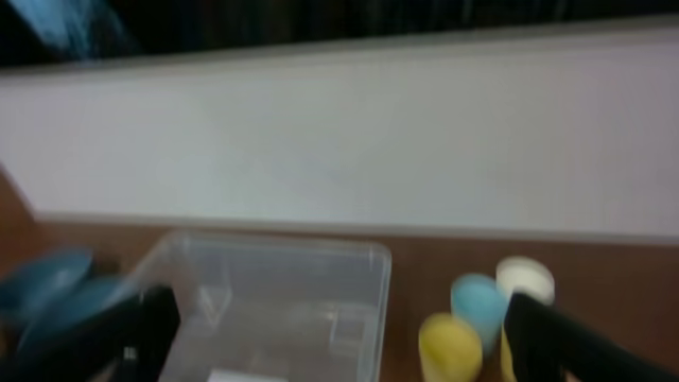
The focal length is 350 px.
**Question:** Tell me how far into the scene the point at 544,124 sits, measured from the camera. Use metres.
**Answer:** 0.557m.

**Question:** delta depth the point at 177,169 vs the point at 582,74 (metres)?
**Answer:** 0.266m farther.

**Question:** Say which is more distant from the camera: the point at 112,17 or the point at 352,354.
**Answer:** The point at 112,17.

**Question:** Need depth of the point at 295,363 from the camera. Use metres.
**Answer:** Close to 0.508m.

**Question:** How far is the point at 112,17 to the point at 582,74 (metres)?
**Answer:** Close to 0.819m.

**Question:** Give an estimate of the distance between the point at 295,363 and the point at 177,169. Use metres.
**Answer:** It's about 0.501m.

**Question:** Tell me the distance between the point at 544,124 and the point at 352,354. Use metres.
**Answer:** roughly 0.474m

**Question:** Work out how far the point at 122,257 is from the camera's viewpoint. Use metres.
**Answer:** About 0.778m from the camera.

